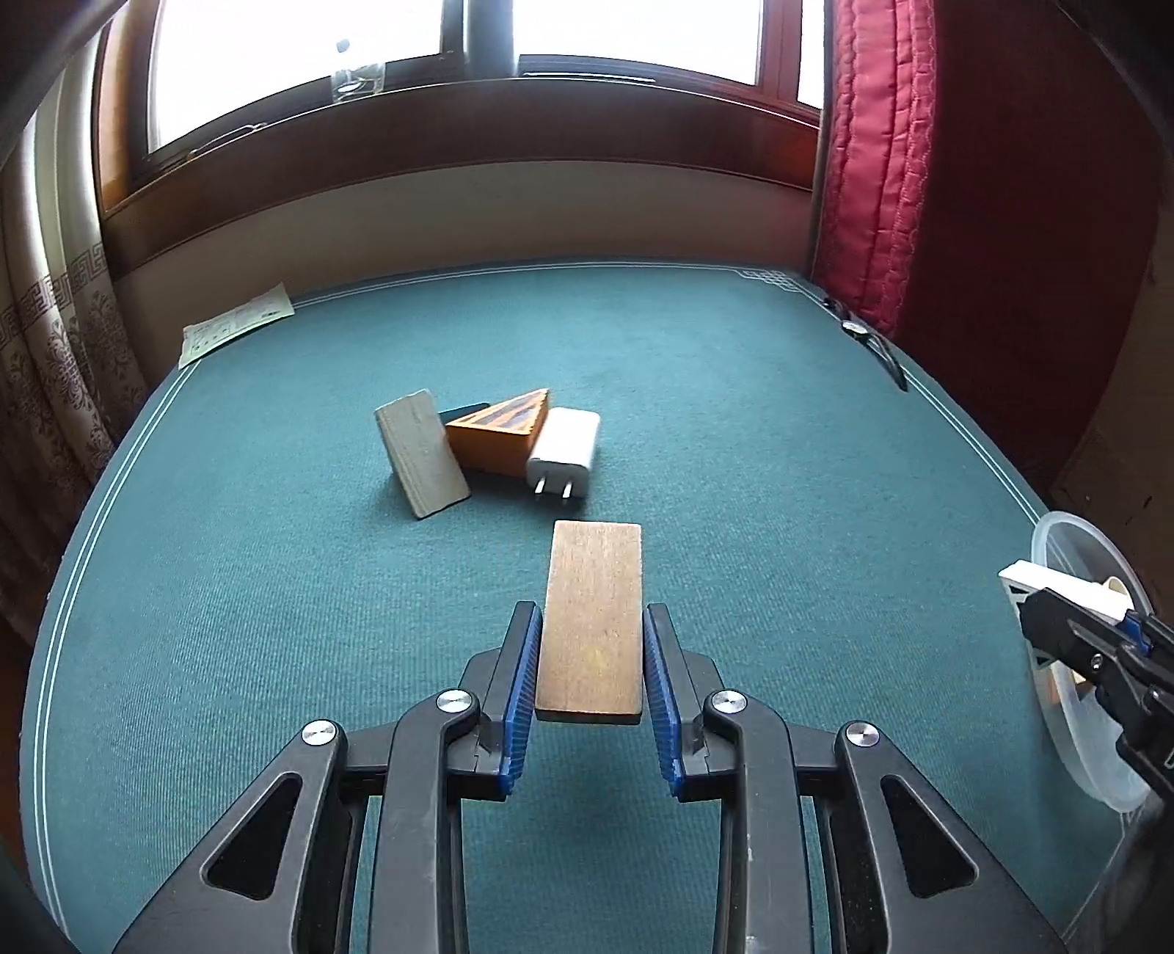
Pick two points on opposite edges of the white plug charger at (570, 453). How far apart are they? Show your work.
True span: about 2.8 cm
Edge pixels: (534, 447), (592, 458)
Apparent span = sqrt((592 - 534)^2 + (458 - 447)^2) = 59 px
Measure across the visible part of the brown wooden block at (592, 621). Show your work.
True span: about 2.5 cm
Edge pixels: (544, 620), (640, 623)
Apparent span = sqrt((640 - 544)^2 + (623 - 620)^2) = 96 px
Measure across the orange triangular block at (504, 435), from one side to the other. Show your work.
True span: about 3.8 cm
Edge pixels: (494, 404), (519, 477)
Apparent span = sqrt((519 - 494)^2 + (477 - 404)^2) = 77 px
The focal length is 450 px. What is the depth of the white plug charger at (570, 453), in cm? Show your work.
Distance = focal length * true span / apparent span = 450 * 2.8 / 59 = 21.4 cm
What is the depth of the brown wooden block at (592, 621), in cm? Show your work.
Distance = focal length * true span / apparent span = 450 * 2.5 / 96 = 11.7 cm
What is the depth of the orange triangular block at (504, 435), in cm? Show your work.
Distance = focal length * true span / apparent span = 450 * 3.8 / 77 = 22.2 cm
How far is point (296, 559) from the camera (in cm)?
18.6
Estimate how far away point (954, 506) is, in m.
0.233
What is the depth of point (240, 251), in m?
0.381
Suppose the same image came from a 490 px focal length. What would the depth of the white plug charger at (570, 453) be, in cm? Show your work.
Distance = focal length * true span / apparent span = 490 * 2.8 / 59 = 23.3 cm
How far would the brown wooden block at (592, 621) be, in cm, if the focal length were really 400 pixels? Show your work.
Distance = focal length * true span / apparent span = 400 * 2.5 / 96 = 10.4 cm
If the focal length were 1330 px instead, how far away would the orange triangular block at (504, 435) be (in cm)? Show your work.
Distance = focal length * true span / apparent span = 1330 * 3.8 / 77 = 65.6 cm
